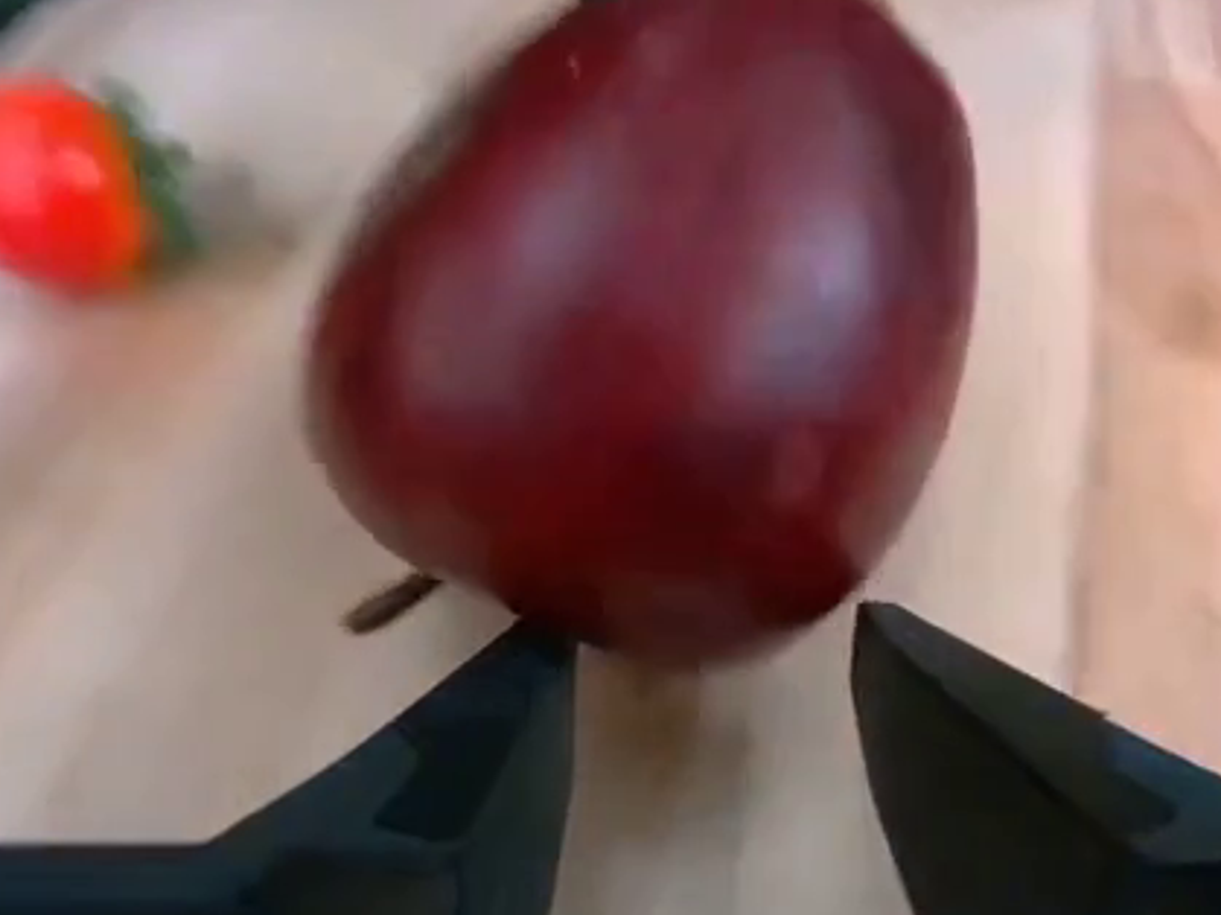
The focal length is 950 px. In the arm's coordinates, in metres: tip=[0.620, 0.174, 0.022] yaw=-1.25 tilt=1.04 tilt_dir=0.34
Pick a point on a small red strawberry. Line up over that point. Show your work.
Small red strawberry: pixel (53, 176)
Where the gripper would land: (739, 653)
Gap right in the image ≈ -0.101 m
Gap up in the image ≈ 0.075 m
Image right, in the arm's axes = (cos(yaw), sin(yaw)) = (cos(-1.25), sin(-1.25)) = (0.315, -0.949)
Image up, in the arm's axes = (-sin(yaw), cos(yaw)) = (0.949, 0.315)
Move = gap right * image right + gap up * image up = -0.101 * (0.315, -0.949) + 0.075 * (0.949, 0.315) = (0.039, 0.119) m
New position = tip + move = (0.620, 0.174) + (0.039, 0.119) = (0.659, 0.293) m
Length of the move = sqrt(0.039^2 + 0.119^2) = 0.125 m
Lined up already (within 0.02 m)? 0.125 >= 0.02, so no
